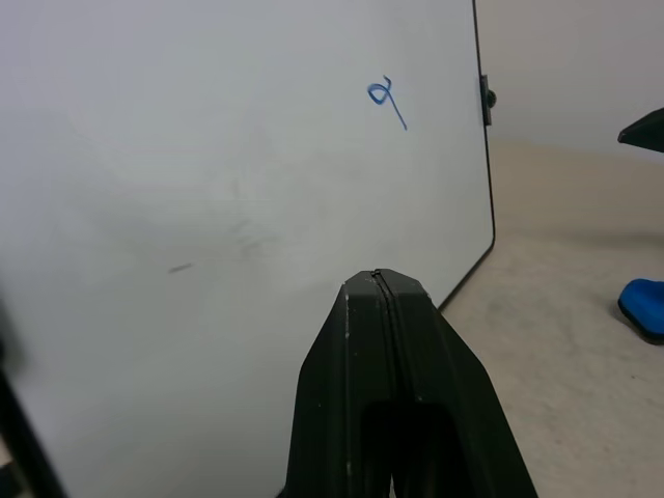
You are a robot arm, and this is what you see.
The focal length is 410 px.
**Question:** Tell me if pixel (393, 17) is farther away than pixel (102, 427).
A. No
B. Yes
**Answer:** B

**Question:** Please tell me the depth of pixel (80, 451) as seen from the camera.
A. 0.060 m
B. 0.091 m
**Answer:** B

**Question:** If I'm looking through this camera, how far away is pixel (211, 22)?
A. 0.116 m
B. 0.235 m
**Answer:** A

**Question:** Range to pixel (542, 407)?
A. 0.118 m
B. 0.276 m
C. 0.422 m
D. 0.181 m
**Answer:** D

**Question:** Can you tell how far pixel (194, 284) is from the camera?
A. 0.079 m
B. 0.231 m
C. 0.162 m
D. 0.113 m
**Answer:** D

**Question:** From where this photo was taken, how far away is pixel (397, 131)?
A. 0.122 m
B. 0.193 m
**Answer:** B

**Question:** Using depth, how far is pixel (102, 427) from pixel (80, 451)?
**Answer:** 0.006 m

